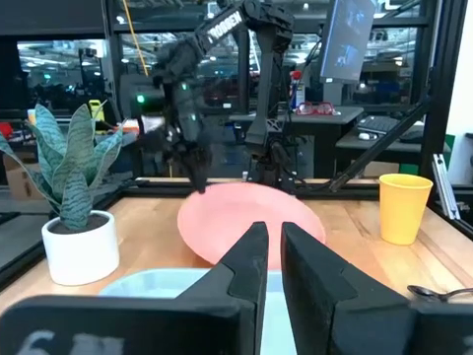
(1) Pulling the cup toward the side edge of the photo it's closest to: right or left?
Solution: right
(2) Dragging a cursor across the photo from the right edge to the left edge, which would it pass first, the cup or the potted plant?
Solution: the cup
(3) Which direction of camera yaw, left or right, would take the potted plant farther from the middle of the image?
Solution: right
